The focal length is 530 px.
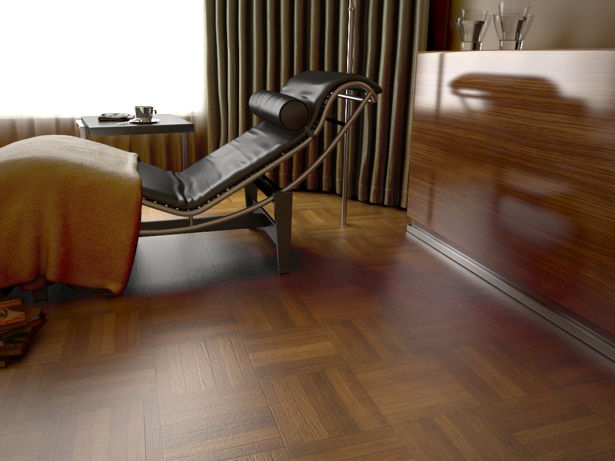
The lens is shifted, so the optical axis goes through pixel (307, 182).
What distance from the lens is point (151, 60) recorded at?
358 centimetres

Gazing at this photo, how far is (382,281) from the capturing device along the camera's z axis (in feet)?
6.87

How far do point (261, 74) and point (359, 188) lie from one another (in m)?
0.97

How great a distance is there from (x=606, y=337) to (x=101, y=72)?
3.18 metres

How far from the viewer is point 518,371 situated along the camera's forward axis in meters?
1.50

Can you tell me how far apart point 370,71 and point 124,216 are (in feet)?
5.67

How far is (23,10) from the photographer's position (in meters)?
3.28

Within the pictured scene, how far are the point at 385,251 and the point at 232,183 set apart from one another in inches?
32.1

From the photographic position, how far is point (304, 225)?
2786mm

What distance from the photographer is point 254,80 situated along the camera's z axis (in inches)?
134

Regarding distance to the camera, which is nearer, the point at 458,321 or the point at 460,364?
the point at 460,364

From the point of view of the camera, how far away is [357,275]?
2147 mm

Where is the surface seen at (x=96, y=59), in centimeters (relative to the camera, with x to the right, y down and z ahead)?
(-137, -81, 346)

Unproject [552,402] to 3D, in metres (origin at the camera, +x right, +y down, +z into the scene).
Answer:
(0.63, 0.57, 1.37)

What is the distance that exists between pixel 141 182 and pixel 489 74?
1364mm

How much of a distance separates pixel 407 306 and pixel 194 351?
0.76 m

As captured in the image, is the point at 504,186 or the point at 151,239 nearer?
the point at 504,186

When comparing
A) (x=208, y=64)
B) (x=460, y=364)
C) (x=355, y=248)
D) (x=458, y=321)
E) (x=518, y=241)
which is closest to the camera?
(x=460, y=364)

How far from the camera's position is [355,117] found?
2124mm

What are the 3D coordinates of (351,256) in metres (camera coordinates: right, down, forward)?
(0.20, 0.33, 2.36)

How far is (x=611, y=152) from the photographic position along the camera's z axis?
1520 mm

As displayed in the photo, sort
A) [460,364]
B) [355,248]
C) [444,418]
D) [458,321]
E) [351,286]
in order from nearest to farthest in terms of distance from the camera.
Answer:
[444,418], [460,364], [458,321], [351,286], [355,248]

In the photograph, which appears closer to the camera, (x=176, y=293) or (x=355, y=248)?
(x=176, y=293)
